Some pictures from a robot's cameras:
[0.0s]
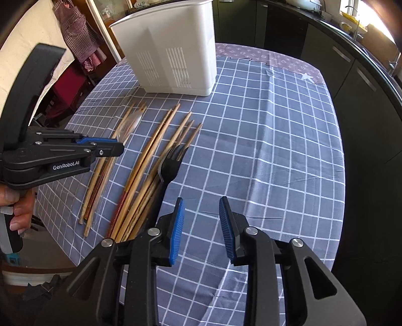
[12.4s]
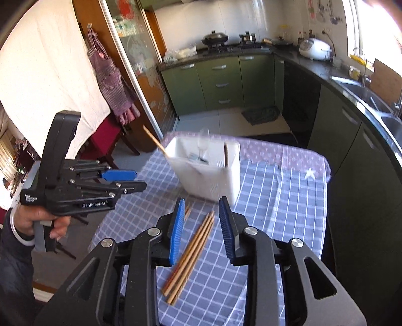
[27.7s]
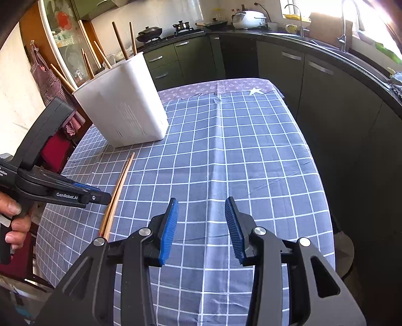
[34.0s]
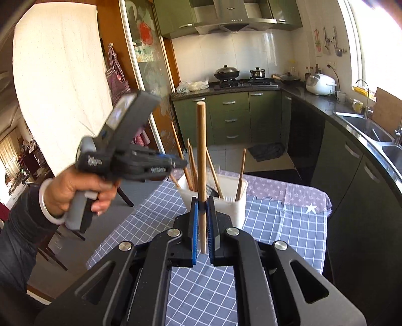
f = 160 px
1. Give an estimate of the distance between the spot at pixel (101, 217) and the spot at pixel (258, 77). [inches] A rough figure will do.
99 inches
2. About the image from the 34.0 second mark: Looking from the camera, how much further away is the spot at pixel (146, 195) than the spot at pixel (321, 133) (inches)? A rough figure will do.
32 inches
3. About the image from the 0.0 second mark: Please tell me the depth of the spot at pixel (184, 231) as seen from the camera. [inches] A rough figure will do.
7 inches
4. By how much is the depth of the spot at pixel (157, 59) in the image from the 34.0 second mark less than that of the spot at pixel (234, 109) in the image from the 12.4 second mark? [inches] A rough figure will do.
19 inches
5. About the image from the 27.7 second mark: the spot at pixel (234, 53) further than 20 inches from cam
yes
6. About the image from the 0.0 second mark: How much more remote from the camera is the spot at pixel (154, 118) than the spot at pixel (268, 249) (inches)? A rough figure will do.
7 inches
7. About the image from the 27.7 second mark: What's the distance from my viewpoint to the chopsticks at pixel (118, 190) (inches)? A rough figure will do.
9 inches
